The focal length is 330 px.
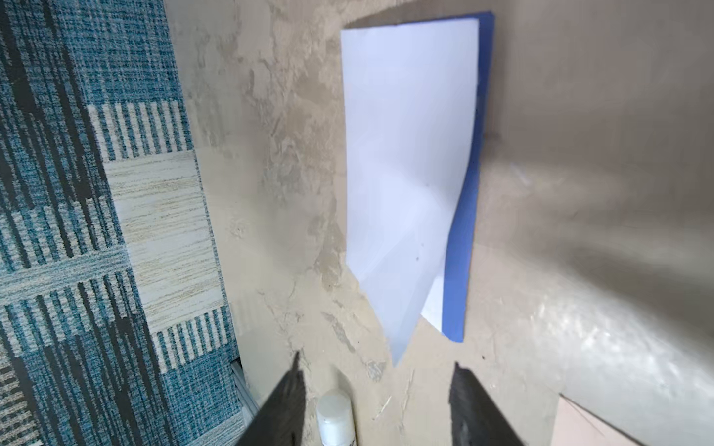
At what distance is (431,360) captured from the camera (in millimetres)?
171

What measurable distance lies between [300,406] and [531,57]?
0.12m

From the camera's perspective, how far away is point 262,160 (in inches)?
11.14

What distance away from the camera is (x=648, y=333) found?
0.09 metres

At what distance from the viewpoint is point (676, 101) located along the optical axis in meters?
0.07

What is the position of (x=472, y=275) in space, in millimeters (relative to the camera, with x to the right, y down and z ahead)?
(48, 20, 135)

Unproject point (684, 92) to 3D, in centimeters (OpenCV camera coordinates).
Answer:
(7.6, -2.8, 7.1)

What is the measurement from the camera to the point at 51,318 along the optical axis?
0.48 m

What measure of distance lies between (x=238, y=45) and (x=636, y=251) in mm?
281

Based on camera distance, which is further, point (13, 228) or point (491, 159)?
point (13, 228)

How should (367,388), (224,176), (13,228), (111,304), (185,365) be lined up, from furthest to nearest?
(185,365) > (111,304) > (13,228) > (224,176) > (367,388)

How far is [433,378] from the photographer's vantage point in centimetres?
17.4

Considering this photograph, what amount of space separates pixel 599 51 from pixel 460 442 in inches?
4.01

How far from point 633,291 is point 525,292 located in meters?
0.03

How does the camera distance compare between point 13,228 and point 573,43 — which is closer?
point 573,43

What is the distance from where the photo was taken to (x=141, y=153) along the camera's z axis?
489 mm

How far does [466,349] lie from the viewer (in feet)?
0.49
